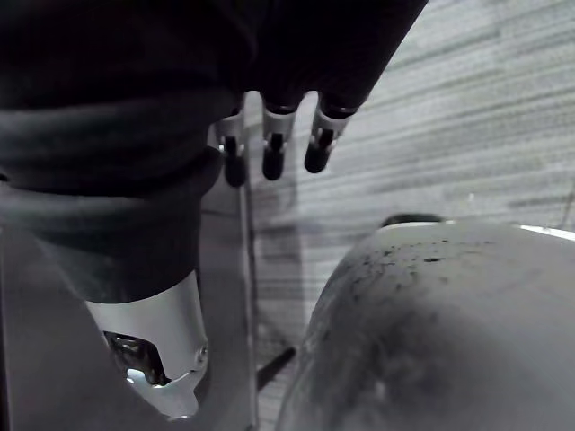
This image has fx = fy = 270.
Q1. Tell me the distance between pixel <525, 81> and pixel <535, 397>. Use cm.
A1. 59 cm

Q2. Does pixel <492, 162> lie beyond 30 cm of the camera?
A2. yes

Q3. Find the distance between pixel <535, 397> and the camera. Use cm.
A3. 6 cm

